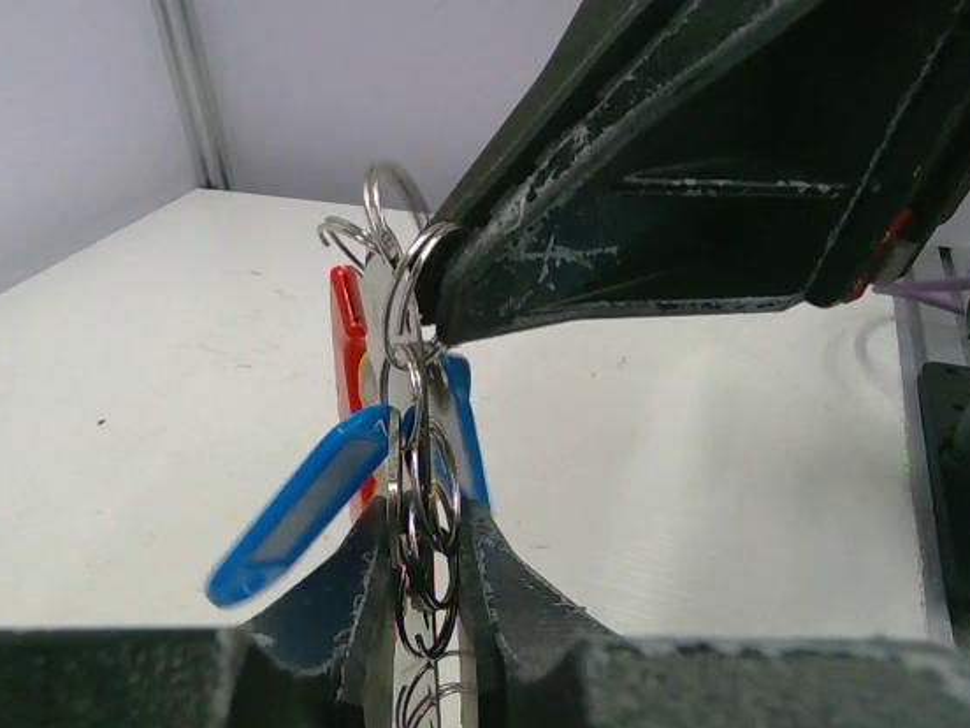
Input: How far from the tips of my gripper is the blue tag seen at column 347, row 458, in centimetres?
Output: 3.4
